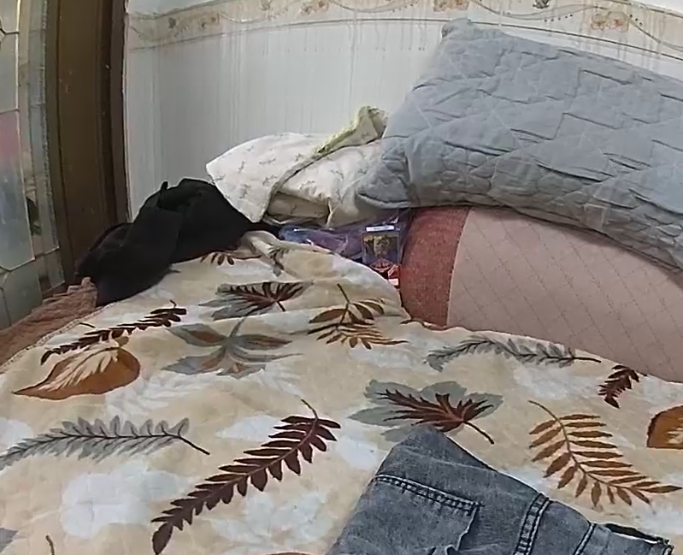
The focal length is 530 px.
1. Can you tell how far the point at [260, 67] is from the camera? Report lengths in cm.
approximately 117.9 centimeters
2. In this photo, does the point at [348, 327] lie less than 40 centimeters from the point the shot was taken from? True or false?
false
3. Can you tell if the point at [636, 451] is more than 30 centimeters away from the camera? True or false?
true
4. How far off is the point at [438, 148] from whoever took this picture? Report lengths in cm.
approximately 75.6 centimeters
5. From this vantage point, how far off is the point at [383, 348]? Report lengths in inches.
approximately 26.8 inches
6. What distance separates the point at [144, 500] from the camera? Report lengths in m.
approximately 0.394 meters
